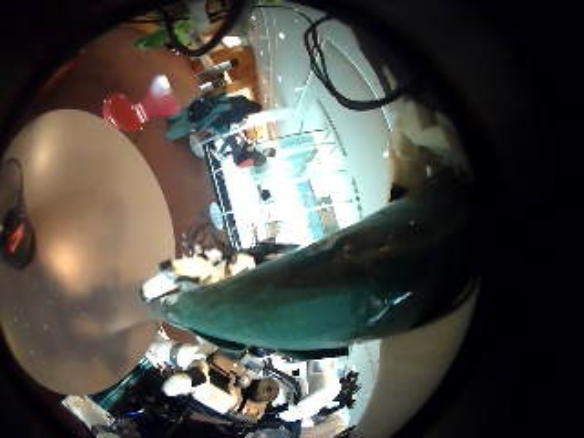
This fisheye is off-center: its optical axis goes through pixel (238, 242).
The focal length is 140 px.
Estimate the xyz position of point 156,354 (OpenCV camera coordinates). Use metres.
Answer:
(-0.315, 0.432, 0.375)

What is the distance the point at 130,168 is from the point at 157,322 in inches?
23.68

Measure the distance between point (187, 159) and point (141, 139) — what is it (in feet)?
3.456

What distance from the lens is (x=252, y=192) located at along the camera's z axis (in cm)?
299.4

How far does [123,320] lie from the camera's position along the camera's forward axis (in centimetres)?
29.6

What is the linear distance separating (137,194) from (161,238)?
20.5 centimetres

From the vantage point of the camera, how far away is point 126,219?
391 millimetres

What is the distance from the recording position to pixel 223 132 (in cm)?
218.8

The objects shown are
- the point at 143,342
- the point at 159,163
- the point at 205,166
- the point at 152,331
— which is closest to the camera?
the point at 143,342

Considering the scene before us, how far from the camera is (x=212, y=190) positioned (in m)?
3.003

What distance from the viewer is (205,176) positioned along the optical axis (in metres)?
2.787

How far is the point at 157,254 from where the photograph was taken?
50.0 centimetres

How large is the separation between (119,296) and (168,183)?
1.780m

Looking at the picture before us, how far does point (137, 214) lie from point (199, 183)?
2371 millimetres

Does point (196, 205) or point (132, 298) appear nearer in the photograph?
point (132, 298)

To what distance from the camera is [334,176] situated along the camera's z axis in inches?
103.80

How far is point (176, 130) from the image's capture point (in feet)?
5.489

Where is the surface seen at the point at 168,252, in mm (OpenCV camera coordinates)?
(-303, 43, 558)

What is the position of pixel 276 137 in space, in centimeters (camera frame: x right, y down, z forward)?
(97.2, -267.4, 285.1)

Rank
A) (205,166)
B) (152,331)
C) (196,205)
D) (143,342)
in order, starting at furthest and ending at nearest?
(205,166), (196,205), (152,331), (143,342)

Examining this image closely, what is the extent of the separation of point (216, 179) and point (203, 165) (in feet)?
1.474

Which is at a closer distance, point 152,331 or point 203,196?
point 152,331

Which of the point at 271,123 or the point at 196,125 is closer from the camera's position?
the point at 196,125
